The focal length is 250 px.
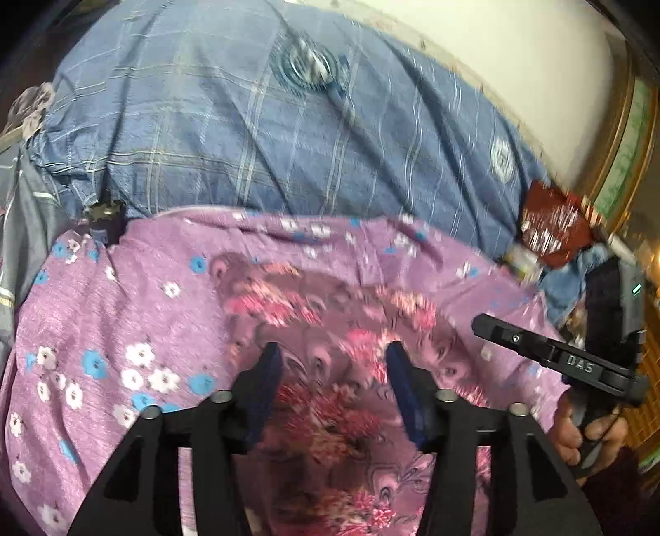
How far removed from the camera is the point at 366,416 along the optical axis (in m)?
0.16

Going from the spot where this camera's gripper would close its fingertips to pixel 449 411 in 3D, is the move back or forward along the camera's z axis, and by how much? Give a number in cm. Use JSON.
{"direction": "back", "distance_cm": 6.4}

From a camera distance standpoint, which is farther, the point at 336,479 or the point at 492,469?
the point at 336,479

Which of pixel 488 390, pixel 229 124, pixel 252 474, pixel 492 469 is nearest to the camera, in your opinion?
pixel 492 469

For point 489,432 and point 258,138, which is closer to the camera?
point 489,432

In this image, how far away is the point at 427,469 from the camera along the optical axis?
135 millimetres

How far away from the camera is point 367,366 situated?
0.20m

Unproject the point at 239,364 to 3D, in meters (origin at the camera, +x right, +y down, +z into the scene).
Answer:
(-0.062, 0.056, 0.158)

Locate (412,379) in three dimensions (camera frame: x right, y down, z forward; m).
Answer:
(0.030, 0.037, 0.087)

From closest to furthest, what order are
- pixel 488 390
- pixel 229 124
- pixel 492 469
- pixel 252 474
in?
pixel 492 469 → pixel 252 474 → pixel 488 390 → pixel 229 124

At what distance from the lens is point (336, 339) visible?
209 mm

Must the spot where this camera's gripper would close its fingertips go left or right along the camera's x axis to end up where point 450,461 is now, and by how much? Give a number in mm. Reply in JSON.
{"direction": "right", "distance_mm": 31}

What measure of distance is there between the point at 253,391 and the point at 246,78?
447 millimetres

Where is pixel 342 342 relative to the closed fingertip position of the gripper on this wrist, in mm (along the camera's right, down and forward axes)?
(9, 16, 77)

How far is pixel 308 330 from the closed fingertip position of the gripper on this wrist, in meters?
0.08

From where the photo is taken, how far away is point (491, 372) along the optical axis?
0.773 feet

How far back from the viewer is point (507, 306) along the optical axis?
0.35 metres

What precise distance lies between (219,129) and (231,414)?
1.342 ft

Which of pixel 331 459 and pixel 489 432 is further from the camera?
pixel 331 459

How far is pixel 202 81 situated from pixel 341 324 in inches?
17.00

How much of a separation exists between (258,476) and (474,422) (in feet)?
0.40

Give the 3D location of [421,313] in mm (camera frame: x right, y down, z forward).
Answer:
(103, 38, 280)

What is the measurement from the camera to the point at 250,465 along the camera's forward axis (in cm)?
11.4

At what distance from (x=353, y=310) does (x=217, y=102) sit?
1.256ft

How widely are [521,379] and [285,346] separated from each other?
0.28 m

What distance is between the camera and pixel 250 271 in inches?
9.02

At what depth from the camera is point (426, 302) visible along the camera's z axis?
0.30 metres
